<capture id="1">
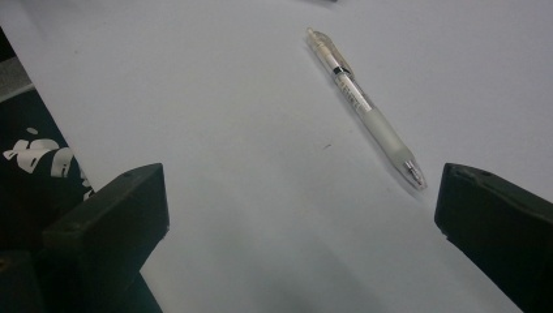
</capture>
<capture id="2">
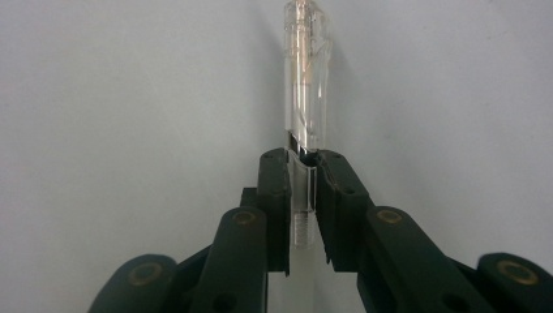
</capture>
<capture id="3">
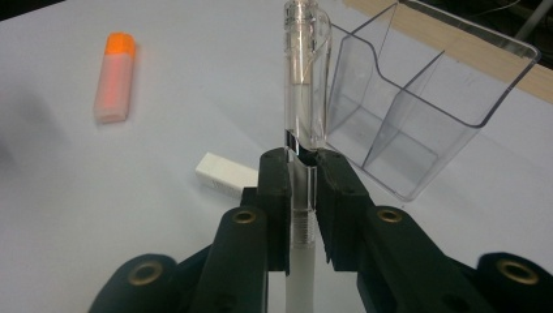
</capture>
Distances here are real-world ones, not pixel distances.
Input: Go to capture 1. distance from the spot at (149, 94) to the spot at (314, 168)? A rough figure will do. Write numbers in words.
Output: thirteen centimetres
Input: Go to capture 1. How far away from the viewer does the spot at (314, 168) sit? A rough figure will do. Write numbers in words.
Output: seventeen centimetres
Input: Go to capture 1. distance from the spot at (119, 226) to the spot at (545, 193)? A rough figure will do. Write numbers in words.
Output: twenty centimetres
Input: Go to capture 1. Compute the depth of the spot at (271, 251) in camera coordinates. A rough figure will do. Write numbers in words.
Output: fourteen centimetres
